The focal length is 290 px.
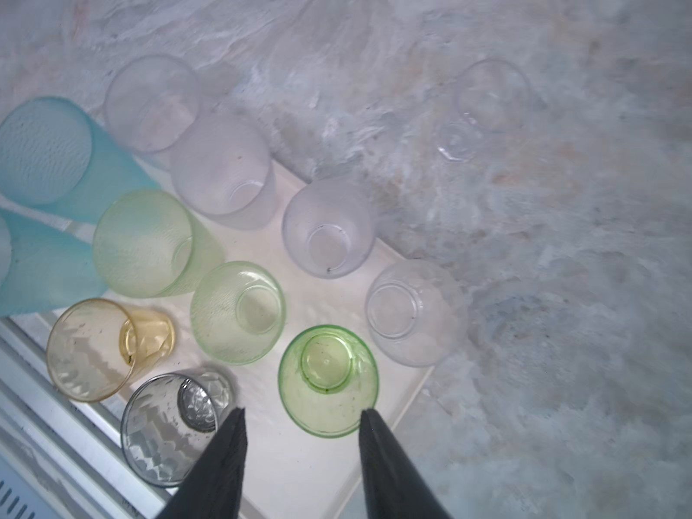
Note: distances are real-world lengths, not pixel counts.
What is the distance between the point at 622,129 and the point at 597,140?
0.028m

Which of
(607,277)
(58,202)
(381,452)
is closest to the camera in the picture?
(381,452)

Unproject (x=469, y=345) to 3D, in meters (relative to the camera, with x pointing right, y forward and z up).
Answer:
(0.118, 0.308, -0.080)

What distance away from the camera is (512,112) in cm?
34.8

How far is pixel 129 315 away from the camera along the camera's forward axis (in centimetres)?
20.4

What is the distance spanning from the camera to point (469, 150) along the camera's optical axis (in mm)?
337

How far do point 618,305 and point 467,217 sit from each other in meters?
0.160

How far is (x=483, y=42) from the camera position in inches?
14.08

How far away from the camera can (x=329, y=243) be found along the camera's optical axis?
22.4 cm

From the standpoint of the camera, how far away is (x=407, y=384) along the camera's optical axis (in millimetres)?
293

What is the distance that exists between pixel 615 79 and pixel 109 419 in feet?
2.073

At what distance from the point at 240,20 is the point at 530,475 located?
54.6cm

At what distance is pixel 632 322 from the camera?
325 mm

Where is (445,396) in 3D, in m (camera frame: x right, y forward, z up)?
(0.093, 0.299, -0.124)

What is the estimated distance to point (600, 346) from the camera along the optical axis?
0.319m

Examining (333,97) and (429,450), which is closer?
(429,450)

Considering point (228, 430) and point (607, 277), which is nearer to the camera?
point (228, 430)
